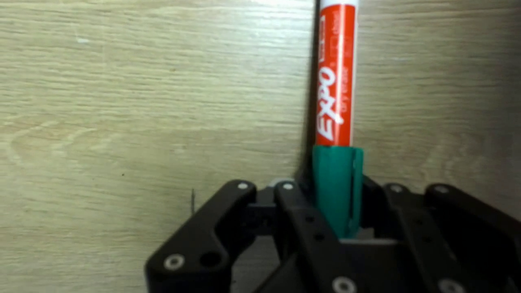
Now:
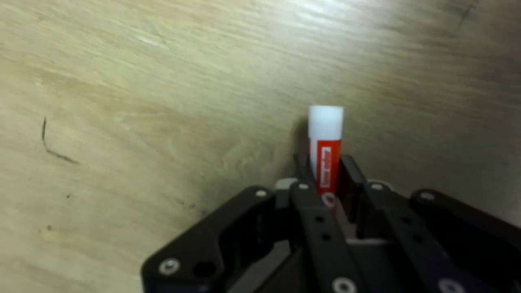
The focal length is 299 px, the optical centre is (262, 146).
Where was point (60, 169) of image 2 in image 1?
hidden
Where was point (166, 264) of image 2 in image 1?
on the gripper
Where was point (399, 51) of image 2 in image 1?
out of view
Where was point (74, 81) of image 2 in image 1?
[222, 131]
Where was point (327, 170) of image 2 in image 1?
moved
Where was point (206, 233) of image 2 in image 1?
on the gripper
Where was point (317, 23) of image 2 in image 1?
out of view
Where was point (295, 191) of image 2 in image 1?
on the gripper
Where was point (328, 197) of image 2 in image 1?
moved
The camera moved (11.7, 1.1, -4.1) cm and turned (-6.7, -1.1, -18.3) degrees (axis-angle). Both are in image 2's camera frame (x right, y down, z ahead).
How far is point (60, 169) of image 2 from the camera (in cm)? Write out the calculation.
Same point in image 1: hidden, so can't triangulate
Depth by eye ≈ 23.0 cm
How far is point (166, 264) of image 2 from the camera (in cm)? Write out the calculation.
Same point in image 1: it moves with the camera, so can't triangulate
Depth by eye ≈ 8.3 cm
